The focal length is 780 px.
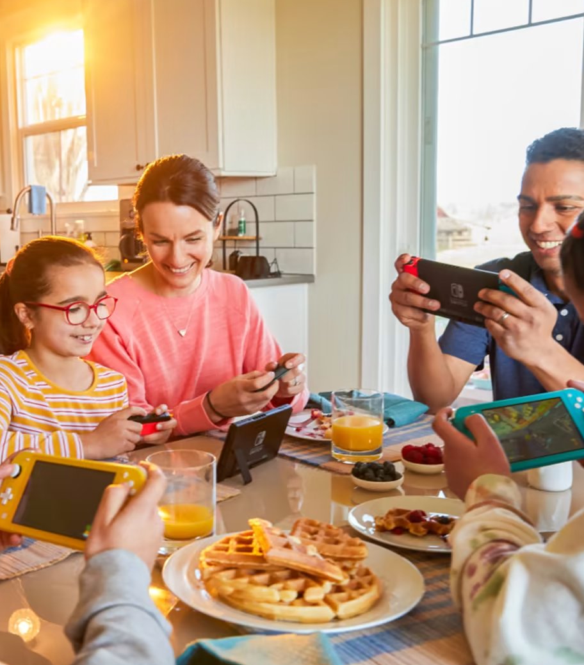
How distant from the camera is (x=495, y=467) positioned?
3.45 feet

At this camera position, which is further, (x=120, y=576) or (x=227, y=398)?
(x=227, y=398)

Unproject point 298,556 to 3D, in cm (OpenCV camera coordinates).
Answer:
(1, 26, 90)

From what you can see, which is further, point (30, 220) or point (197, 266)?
point (30, 220)

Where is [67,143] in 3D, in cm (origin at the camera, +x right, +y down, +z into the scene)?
(-142, -120, 500)

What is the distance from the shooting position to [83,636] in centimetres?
72

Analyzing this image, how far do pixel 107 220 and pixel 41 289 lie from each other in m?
3.09

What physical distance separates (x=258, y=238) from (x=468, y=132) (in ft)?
3.57

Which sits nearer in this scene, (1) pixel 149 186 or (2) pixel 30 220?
(1) pixel 149 186

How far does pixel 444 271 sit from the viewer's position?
5.56 feet

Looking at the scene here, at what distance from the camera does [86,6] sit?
13.6 feet

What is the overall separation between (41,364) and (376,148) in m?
2.04

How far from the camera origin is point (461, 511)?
1214 millimetres

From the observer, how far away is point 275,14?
145 inches

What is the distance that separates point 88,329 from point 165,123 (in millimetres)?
2367

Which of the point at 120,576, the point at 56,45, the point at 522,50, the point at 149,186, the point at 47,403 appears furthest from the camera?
the point at 56,45

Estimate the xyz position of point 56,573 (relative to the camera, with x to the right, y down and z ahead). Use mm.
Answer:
(-307, 314, 1019)

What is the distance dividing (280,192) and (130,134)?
90 cm

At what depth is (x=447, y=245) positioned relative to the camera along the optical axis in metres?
3.29

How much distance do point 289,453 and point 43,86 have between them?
429cm

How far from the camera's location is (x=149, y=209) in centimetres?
207

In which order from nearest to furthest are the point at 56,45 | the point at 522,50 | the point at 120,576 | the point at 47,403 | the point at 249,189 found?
1. the point at 120,576
2. the point at 47,403
3. the point at 522,50
4. the point at 249,189
5. the point at 56,45

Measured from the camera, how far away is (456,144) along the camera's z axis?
3238 millimetres
